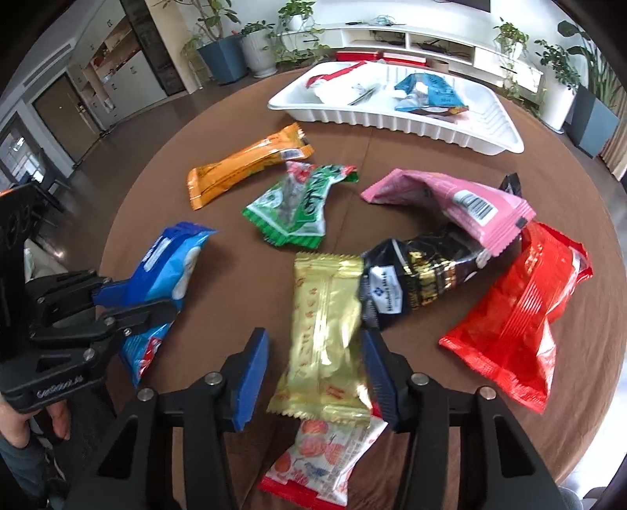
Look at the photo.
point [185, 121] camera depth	1.496 metres
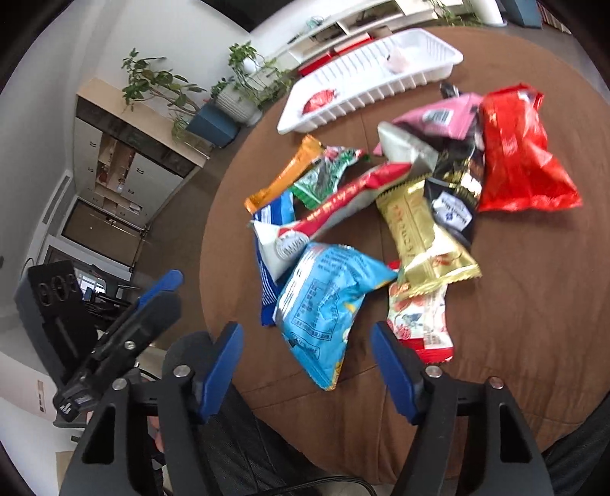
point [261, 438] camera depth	0.223 metres
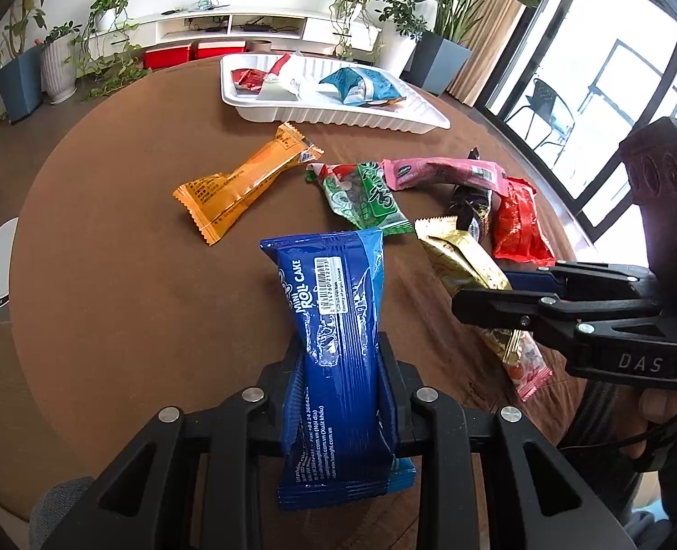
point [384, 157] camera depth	0.278 metres
